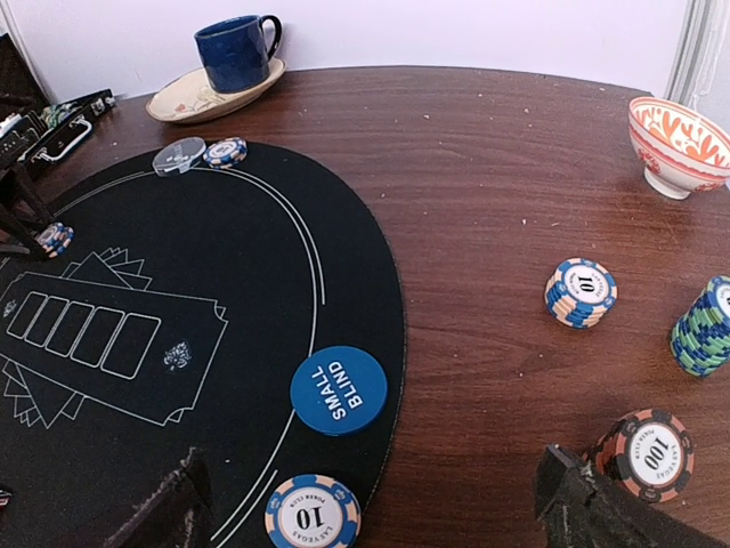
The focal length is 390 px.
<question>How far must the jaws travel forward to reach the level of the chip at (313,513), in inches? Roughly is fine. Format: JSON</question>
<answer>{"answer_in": 1}</answer>
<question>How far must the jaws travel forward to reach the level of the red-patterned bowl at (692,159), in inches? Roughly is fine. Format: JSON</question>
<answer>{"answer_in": 6}</answer>
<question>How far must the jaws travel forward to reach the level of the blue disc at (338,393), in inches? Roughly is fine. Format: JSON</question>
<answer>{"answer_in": 3}</answer>
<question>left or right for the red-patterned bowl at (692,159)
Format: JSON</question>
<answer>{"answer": "right"}</answer>
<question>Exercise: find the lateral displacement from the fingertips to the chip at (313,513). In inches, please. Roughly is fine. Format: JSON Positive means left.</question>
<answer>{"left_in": 1}</answer>
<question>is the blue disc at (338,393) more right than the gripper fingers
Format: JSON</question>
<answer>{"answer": false}</answer>
